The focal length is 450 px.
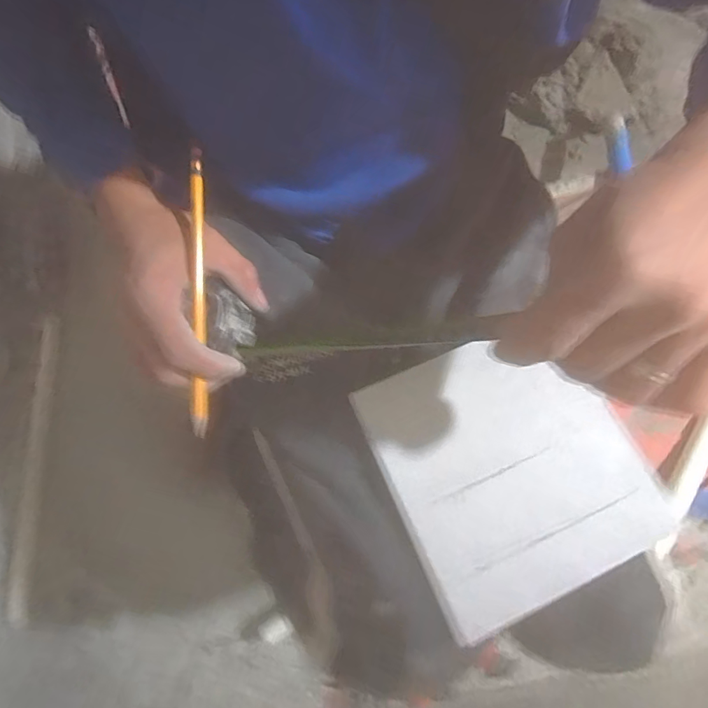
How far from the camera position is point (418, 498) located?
28.6cm

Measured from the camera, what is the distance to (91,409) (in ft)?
2.518

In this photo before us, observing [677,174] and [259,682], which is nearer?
[677,174]

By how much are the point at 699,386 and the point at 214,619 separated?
2.339 feet

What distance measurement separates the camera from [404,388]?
11.87 inches

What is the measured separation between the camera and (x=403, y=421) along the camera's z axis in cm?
29.6

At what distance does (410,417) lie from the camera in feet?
0.973

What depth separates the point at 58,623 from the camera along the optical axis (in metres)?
0.662

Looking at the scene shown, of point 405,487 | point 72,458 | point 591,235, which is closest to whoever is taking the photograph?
point 591,235

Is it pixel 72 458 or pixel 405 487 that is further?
pixel 72 458

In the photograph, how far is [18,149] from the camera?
765 millimetres

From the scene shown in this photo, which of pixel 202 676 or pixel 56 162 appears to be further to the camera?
pixel 202 676

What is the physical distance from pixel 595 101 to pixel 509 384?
0.702 m

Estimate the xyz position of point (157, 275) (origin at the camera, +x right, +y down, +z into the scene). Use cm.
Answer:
(-12.4, -5.1, 27.3)

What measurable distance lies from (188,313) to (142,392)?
636 millimetres

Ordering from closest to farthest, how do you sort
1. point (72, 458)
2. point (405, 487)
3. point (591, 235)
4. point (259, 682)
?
point (591, 235), point (405, 487), point (259, 682), point (72, 458)

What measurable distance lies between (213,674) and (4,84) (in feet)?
2.500

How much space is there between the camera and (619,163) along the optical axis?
67.6 cm

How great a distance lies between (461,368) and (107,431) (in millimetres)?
708

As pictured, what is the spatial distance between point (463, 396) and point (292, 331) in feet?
0.431

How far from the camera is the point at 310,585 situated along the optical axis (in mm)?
329

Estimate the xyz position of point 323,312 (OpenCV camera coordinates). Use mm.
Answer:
(-25, -36, 354)

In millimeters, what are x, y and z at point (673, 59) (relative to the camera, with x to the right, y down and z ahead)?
(635, -592, 871)
